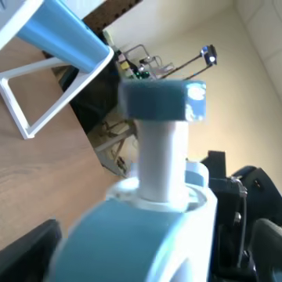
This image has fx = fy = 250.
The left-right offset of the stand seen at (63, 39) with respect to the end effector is 16.4 cm to the left.
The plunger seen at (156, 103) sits 5.9 cm from the gripper's fingertips.
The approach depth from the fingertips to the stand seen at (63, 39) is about 35.6 cm.
